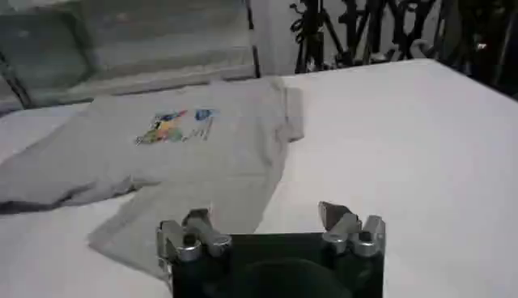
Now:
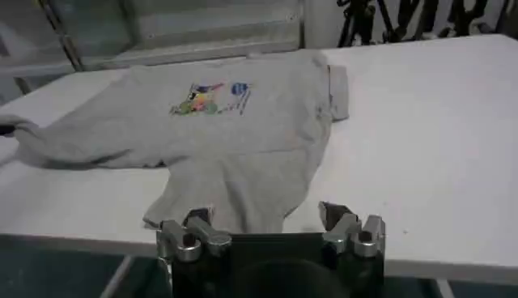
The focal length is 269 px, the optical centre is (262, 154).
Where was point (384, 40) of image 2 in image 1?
[336, 62]
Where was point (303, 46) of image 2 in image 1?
[258, 71]
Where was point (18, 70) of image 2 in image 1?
out of view
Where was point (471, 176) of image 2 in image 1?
[396, 205]
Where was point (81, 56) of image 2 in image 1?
[30, 89]
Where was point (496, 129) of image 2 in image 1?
[421, 154]
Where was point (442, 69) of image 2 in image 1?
[378, 93]
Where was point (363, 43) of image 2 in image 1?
[316, 65]
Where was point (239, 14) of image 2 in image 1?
[197, 41]
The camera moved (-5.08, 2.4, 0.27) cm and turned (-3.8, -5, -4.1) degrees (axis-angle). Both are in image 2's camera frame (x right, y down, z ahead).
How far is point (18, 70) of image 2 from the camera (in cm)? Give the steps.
Match in image 1: out of view, so can't triangulate
Estimated depth ≈ 134.8 cm
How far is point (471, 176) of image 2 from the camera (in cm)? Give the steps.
Match in image 1: (396, 205)
Lens distortion: small
With the camera's turn undone = (396, 205) rotated by (3.8, 5, 4.1) degrees = (421, 199)
Shift in x = 421 - 471 = -50 px
Pixels from centre = 421 - 262 = 159 px
Depth = (focal length · move right - pixels from centre · move ahead) / shift = (269 · (-5.08) - 159 · 0.27) / (-50) = (-1366.52 - 42.93) / (-50) = -1409.45 / (-50) = 28.2 cm
